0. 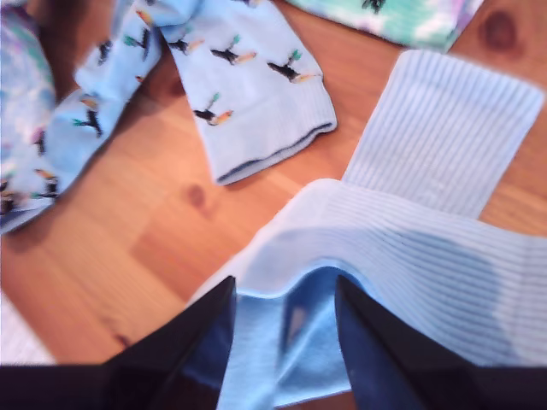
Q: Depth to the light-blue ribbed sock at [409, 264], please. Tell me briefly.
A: About 6.4 inches from the camera.
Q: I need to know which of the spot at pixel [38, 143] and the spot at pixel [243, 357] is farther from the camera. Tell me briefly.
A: My answer is the spot at pixel [38, 143].
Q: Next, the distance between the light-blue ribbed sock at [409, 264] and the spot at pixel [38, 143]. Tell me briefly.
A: Around 10.1 inches.
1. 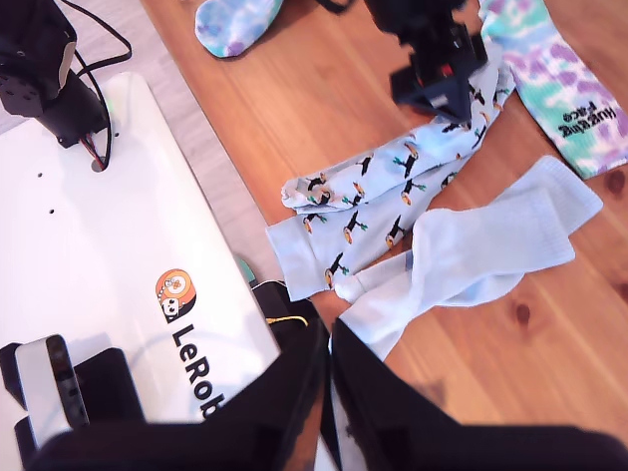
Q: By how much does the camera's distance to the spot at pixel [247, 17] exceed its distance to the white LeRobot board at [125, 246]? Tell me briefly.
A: 3.3 inches behind.
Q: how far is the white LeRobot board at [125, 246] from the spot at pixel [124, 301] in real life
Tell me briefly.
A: The distance is about 2.2 inches.
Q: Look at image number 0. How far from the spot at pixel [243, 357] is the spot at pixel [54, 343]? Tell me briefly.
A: It's about 6.5 inches.
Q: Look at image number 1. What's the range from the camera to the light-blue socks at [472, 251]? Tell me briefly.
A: Roughly 15.1 inches from the viewpoint.
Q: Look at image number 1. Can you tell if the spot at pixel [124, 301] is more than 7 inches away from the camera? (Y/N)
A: Y
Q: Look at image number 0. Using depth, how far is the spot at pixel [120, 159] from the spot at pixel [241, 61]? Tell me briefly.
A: 4.3 inches
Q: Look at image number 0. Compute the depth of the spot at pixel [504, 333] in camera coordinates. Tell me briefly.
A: I'd estimate 5.9 inches.
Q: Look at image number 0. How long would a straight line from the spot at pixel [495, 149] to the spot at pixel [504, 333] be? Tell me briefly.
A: Around 3.0 inches.
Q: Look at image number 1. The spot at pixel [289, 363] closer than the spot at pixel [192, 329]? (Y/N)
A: Y
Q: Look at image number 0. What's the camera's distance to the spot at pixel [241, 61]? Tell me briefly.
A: Somewhere near 9.4 inches.
